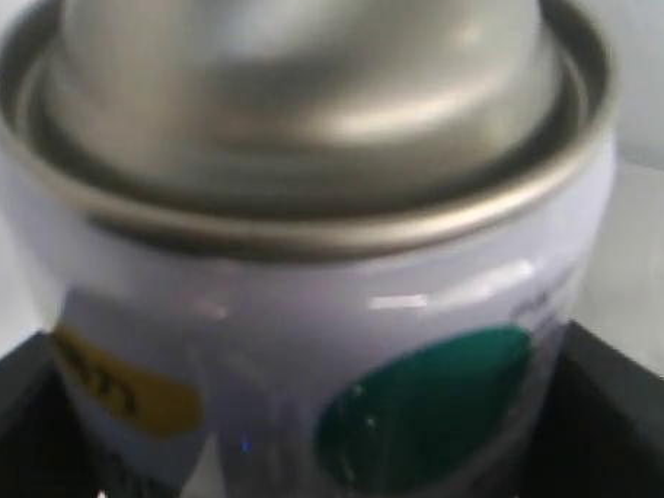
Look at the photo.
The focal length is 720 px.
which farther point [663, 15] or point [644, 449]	Point [663, 15]
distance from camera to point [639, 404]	0.084 meters
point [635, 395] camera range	0.086 meters
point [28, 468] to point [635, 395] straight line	0.070 meters
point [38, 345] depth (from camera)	0.098 meters
